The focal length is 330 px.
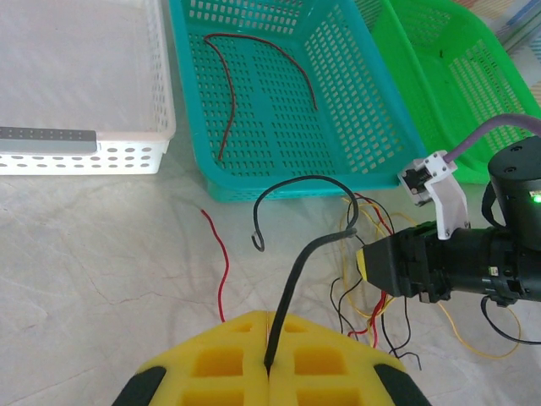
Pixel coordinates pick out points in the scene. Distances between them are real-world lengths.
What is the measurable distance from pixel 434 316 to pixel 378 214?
0.470ft

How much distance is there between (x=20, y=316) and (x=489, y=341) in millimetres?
520

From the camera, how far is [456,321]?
1.375 ft

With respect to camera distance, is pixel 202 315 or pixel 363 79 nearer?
pixel 202 315

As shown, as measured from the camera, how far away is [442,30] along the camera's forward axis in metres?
0.648

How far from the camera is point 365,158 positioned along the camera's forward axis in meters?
0.426

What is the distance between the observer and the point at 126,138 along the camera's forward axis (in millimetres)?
274

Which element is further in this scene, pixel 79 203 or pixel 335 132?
pixel 335 132

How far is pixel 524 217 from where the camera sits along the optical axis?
212 millimetres

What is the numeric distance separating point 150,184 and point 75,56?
18.3cm

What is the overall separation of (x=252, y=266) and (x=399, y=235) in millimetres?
150

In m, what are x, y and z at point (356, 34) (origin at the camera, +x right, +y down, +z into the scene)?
(0.121, -0.228, 0.442)

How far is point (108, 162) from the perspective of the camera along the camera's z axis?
1.026 feet

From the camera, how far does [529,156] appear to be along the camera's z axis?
0.702ft

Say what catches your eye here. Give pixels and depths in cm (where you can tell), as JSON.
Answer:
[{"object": "black cable", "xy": [294, 272]}, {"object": "teal basket", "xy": [245, 187], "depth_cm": 26.8}]

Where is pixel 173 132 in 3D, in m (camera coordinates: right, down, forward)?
(-0.080, -0.063, 0.290)

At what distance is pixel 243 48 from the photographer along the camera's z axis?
0.491 meters

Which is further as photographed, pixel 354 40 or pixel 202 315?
pixel 354 40
